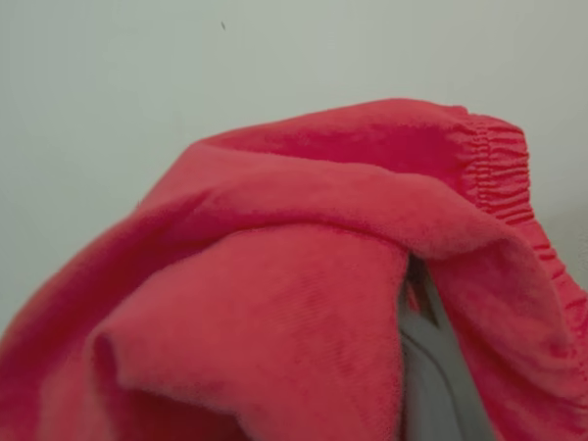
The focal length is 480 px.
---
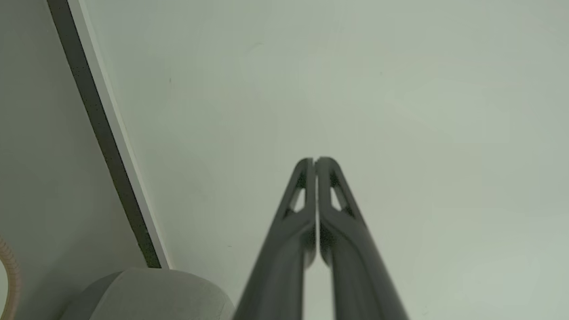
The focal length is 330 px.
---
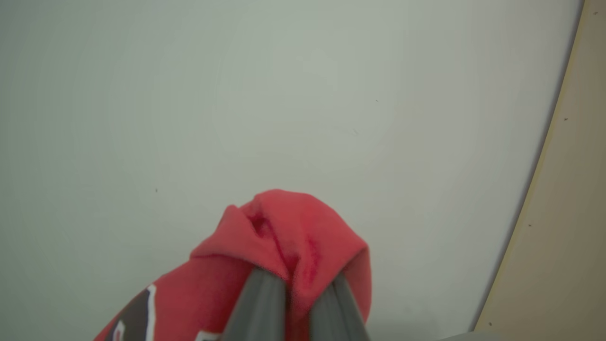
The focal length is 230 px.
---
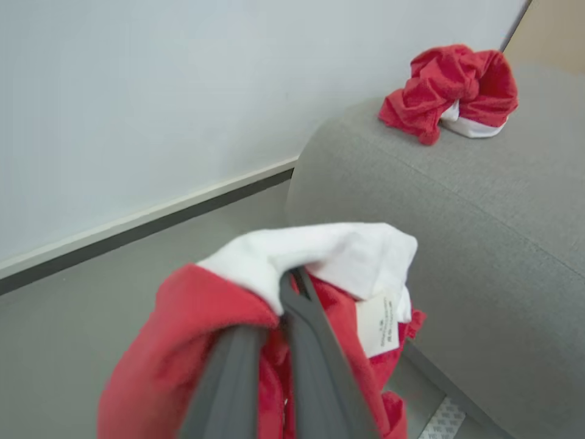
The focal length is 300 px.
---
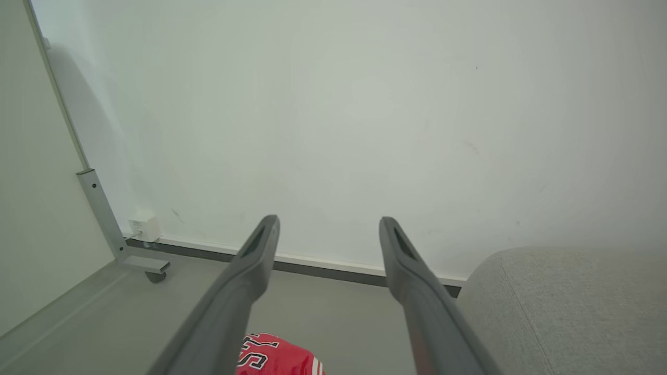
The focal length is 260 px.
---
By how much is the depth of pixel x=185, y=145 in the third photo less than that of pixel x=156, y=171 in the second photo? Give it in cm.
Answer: 33.6cm.
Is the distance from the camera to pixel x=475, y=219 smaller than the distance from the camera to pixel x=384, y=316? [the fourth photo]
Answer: No.
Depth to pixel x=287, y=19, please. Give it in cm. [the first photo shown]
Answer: 62.9cm.
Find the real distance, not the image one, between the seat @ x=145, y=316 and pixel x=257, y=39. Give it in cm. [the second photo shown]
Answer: 55.0cm.
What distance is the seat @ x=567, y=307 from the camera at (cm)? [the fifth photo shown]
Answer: 27.4cm.
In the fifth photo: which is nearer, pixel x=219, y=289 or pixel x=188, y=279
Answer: Pixel x=219, y=289.
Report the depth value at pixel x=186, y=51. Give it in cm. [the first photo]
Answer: 63.4cm.
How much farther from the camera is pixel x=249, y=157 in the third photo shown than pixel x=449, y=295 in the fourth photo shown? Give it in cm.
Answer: 12.9cm.
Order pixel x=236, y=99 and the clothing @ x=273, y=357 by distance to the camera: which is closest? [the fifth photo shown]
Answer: The clothing @ x=273, y=357.
